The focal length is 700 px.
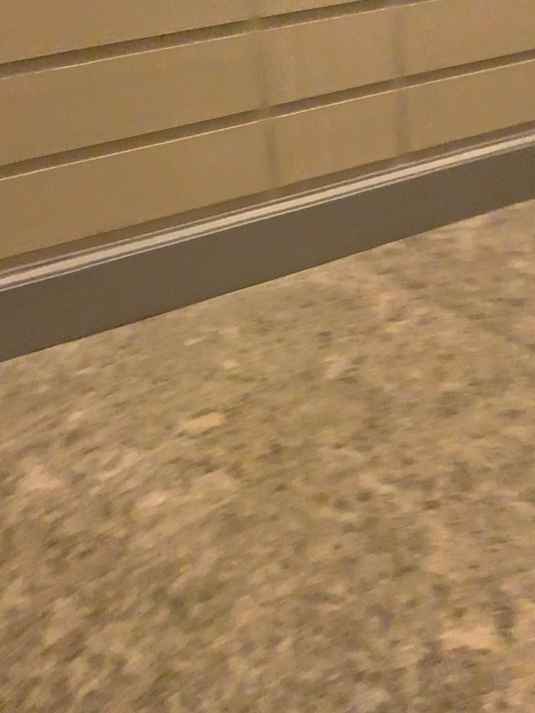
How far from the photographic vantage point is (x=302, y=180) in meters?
2.83

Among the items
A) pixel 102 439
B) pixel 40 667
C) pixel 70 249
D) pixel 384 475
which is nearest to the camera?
pixel 40 667

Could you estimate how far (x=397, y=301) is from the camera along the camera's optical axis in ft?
8.17

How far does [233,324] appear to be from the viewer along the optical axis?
8.18 ft

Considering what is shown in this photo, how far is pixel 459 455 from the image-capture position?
167cm

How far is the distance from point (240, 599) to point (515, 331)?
129 centimetres

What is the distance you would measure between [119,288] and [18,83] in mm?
769

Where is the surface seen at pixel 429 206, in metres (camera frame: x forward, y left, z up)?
(3.07, -0.71, 0.65)

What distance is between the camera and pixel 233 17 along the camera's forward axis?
97.3 inches

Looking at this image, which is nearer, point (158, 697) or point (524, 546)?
point (158, 697)

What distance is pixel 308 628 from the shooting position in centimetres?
127

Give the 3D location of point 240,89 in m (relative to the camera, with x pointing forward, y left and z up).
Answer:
(2.58, 0.10, 0.98)

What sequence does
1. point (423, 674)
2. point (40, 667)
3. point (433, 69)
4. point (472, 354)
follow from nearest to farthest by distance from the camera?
point (423, 674) → point (40, 667) → point (472, 354) → point (433, 69)

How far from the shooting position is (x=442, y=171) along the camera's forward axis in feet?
10.0

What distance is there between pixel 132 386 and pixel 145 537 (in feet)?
2.37

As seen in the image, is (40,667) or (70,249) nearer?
(40,667)

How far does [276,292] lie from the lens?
2717 millimetres

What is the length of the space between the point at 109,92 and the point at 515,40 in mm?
1750

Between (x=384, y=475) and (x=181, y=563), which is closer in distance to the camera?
(x=181, y=563)

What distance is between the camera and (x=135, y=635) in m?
1.31

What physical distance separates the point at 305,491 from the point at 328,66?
179cm

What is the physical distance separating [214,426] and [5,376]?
86 centimetres

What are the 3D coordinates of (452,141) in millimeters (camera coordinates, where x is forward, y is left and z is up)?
(3047, -800, 928)
